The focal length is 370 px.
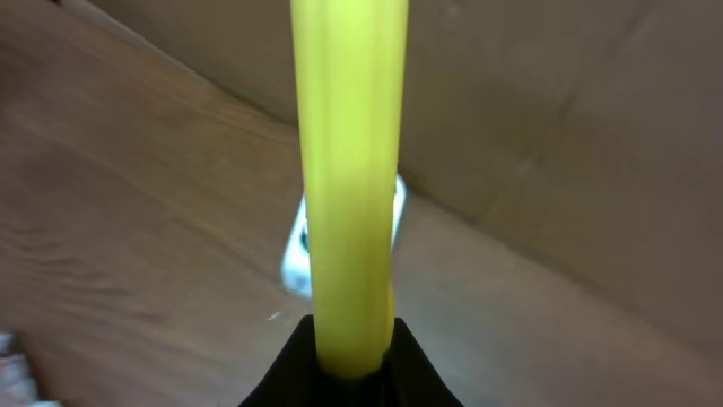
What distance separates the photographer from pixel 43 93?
0.465 m

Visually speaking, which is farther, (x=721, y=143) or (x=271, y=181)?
(x=271, y=181)

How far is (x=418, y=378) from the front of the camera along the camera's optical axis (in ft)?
0.207

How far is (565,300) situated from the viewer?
38.1 cm

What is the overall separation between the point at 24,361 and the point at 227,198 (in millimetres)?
226

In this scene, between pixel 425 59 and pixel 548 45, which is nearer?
pixel 548 45

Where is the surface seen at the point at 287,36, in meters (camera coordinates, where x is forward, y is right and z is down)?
(0.350, -0.068, -0.159)

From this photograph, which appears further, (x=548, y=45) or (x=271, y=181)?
(x=271, y=181)

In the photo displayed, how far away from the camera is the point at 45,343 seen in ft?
1.081

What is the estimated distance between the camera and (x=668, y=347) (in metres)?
0.364

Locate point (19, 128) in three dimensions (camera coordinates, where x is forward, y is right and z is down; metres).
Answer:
(0.437, -0.407, -0.089)

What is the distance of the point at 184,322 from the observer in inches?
13.62

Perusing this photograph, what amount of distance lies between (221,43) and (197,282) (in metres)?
0.268

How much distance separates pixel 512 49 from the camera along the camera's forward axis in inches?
9.39

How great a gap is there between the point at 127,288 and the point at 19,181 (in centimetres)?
19.0

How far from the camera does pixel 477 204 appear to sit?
1.255 feet

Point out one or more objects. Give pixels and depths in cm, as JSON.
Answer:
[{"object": "scanner", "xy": [293, 244], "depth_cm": 32.2}]

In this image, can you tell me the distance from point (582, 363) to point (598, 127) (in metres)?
0.239
